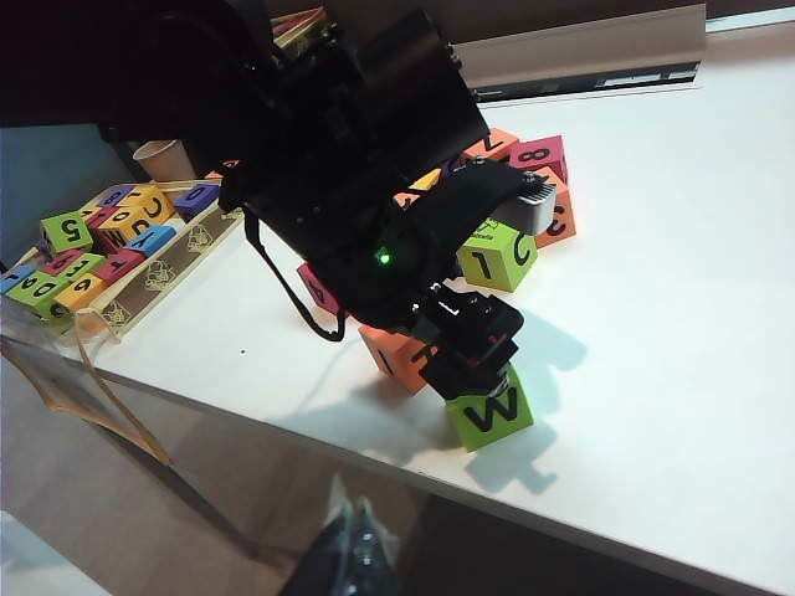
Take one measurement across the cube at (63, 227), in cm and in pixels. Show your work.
Real size: about 4.9 cm
Edge pixels: (61, 215), (69, 248)
Size in the image = sqrt((69 - 61)^2 + (248 - 215)^2) = 34 px
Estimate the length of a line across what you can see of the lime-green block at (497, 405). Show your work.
Real size: about 5.2 cm
Edge pixels: (454, 428), (523, 393)
Size in the image = sqrt((523 - 454)^2 + (428 - 393)^2) = 77 px
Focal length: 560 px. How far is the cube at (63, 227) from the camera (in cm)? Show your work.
Depth = focal length * real size / size in the image = 560 * 4.9 / 34 = 80.7 cm
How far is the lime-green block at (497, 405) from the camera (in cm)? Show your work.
Depth = focal length * real size / size in the image = 560 * 5.2 / 77 = 37.8 cm
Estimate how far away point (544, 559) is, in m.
1.060
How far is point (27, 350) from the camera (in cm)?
77.1
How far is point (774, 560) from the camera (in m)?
0.288
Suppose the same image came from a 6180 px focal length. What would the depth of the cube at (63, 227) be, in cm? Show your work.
Depth = focal length * real size / size in the image = 6180 * 4.9 / 34 = 890.6 cm
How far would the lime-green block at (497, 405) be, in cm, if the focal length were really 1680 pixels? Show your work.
Depth = focal length * real size / size in the image = 1680 * 5.2 / 77 = 113.5 cm
